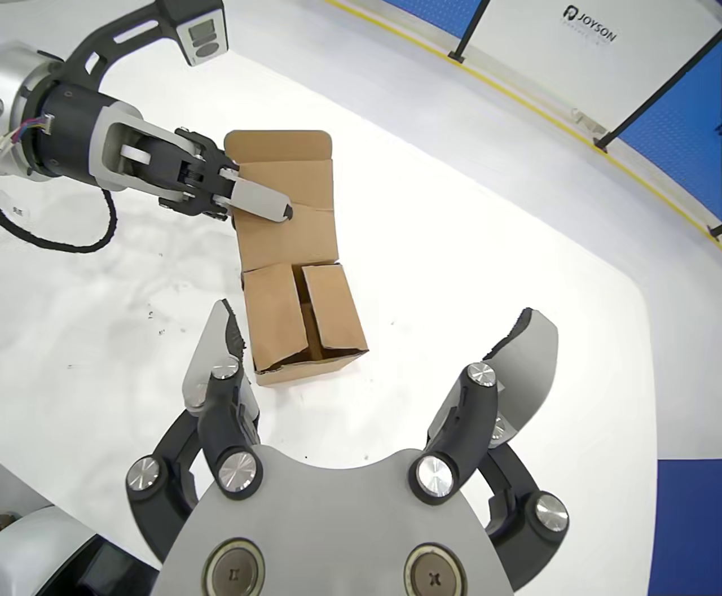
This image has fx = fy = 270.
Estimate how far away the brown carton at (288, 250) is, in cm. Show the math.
Physical size ~ 7.7 cm
Opposite edges: (241, 259), (336, 243)
Size in pixels = sqrt((336 - 241)**2 + (259 - 243)**2) = 96 px
Distance from the camera = focal length * physical size / size in pixels = 270 * 7.7 / 96 = 21.7 cm
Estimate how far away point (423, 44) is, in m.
2.04
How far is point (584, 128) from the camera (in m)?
2.00
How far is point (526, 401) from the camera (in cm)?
6.9
